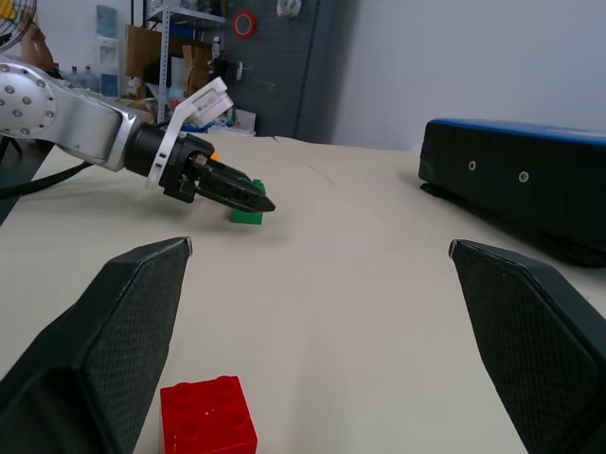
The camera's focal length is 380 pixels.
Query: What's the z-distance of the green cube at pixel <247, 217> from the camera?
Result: Roughly 38.8 centimetres from the viewpoint.
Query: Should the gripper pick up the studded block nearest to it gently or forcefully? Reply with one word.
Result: Gently
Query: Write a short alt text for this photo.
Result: A robot arm reaches over a pale tabletop, seen from between two dark gripper fingers.
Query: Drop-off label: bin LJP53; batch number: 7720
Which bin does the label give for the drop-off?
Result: The label gives bin LJP53 for the drop-off.
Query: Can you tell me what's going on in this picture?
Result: A gripper with two dark fingers faces a light table holding a few colored blocks, while another robot arm reaches in from the left and a long black object sits on the right.
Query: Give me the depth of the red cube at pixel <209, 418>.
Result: The red cube at pixel <209, 418> sits about 13.9 centimetres away.
